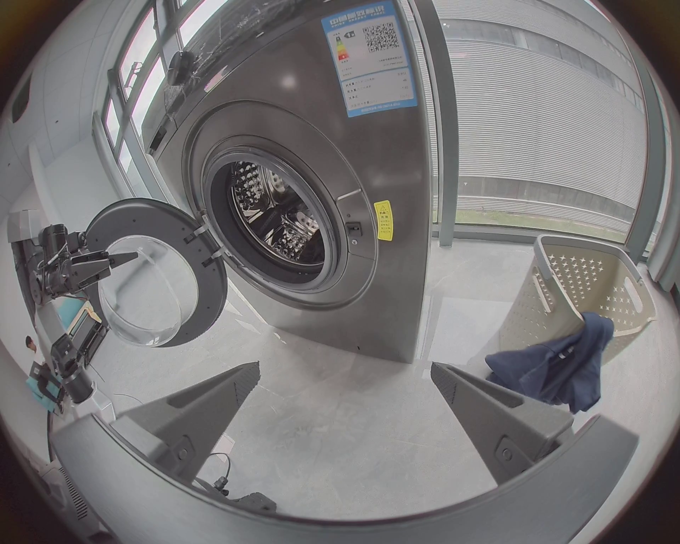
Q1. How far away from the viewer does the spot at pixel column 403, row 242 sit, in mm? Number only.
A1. 226

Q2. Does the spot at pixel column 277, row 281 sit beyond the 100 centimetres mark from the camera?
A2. No.

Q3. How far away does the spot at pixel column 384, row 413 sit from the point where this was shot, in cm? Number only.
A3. 42.2

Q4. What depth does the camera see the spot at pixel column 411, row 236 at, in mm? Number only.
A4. 217

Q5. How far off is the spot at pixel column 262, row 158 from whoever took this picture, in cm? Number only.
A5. 21.5

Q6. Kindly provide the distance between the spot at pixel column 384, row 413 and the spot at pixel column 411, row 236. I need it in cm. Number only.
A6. 48.1

